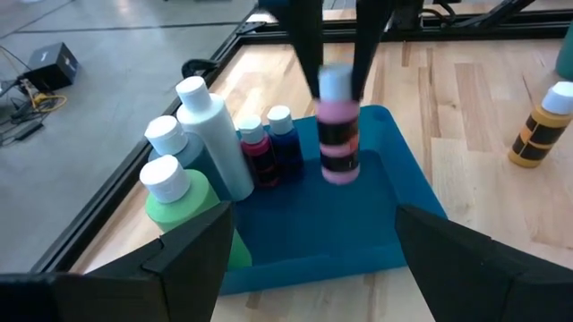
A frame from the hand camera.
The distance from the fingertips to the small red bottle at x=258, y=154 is 23.3 cm.
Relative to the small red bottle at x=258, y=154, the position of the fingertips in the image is lower.
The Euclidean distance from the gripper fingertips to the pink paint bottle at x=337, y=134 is 12.4 cm.
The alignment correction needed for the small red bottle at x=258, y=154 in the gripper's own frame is 4.7 cm to the left and 4.9 cm down.
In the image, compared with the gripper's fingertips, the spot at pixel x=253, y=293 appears lower.
